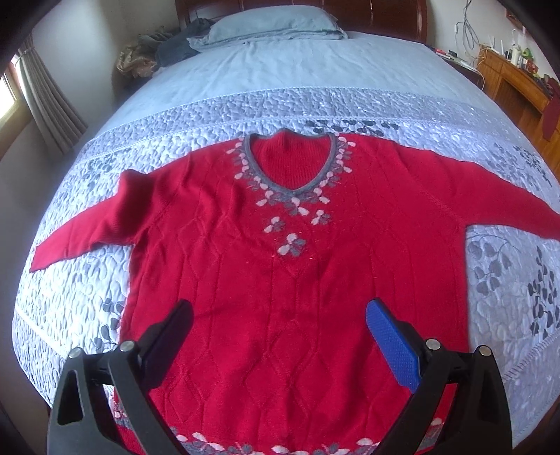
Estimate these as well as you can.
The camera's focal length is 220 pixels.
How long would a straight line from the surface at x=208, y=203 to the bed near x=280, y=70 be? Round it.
0.56 metres

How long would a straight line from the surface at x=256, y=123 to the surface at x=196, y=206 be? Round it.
0.23 metres

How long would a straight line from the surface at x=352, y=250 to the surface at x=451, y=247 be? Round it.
0.14 metres

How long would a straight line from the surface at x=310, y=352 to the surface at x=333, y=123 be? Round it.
0.39 metres

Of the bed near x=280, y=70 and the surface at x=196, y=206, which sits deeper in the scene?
The bed near x=280, y=70

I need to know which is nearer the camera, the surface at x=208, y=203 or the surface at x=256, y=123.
The surface at x=208, y=203

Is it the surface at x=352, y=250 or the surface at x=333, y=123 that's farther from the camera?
The surface at x=333, y=123

